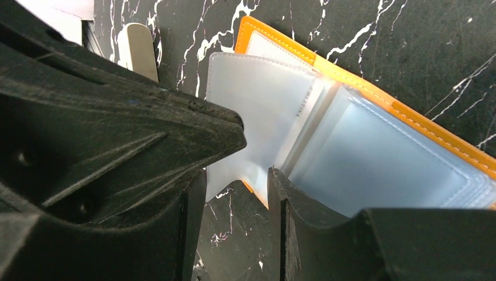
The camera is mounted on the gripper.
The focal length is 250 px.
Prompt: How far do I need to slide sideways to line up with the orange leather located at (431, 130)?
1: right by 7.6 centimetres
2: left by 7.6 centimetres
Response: 1

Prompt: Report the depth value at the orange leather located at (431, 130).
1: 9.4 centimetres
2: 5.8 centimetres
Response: 1

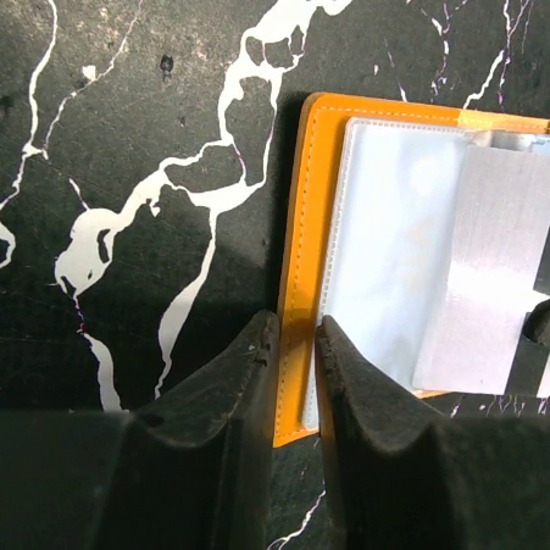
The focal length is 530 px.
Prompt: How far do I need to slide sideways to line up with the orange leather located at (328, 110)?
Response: right by 0.9 centimetres

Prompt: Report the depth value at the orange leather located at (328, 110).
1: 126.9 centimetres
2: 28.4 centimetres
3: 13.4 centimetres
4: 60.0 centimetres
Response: 3

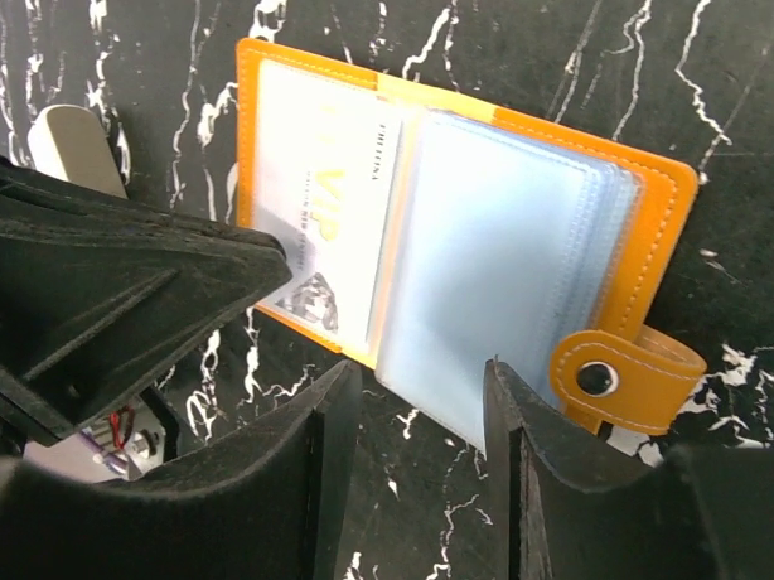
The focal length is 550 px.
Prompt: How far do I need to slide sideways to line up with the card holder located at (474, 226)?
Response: right by 1.6 centimetres

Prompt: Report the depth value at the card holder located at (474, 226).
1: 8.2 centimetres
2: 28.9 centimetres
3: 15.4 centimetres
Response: 3

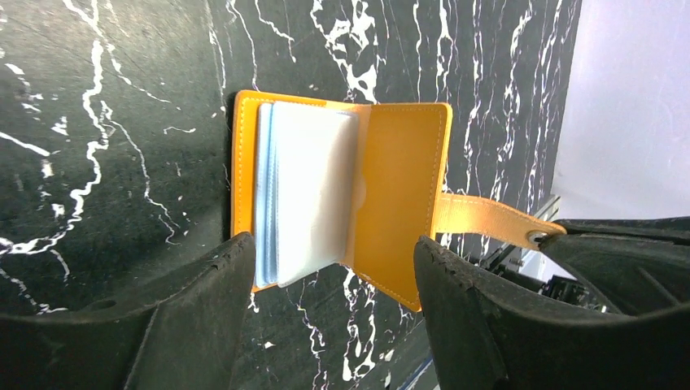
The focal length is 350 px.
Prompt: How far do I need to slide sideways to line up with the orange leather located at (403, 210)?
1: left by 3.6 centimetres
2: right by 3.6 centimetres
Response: 2

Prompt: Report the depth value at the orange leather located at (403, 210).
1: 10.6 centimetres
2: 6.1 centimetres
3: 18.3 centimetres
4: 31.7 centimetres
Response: 3

